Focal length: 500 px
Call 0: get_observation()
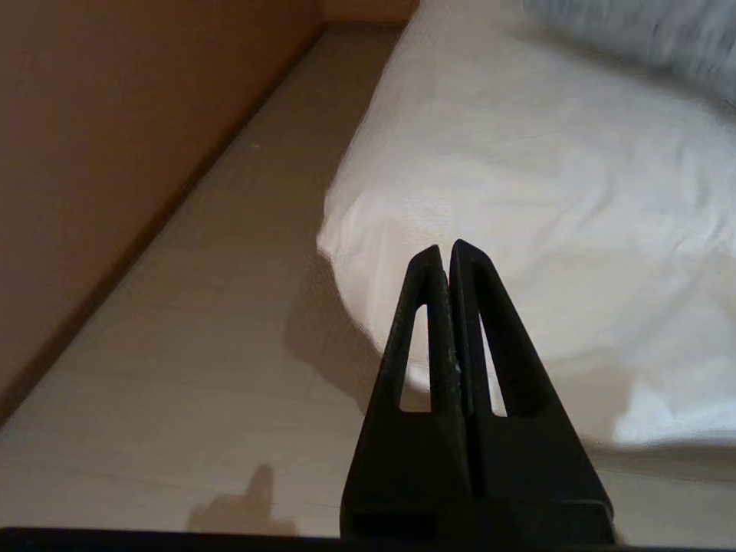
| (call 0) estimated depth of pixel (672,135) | 47 cm |
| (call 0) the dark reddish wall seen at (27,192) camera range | 101 cm |
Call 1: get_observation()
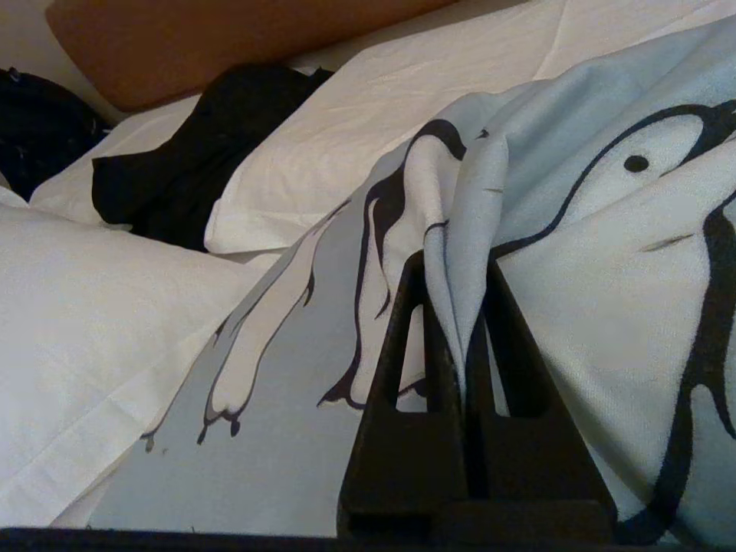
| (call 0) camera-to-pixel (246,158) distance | 152 cm |
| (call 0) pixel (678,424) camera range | 53 cm |
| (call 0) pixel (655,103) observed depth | 52 cm |
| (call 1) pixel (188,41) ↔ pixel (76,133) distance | 61 cm |
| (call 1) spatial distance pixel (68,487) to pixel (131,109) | 117 cm |
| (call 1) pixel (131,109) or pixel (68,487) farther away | pixel (131,109) |
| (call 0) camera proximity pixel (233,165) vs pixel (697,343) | pixel (697,343) |
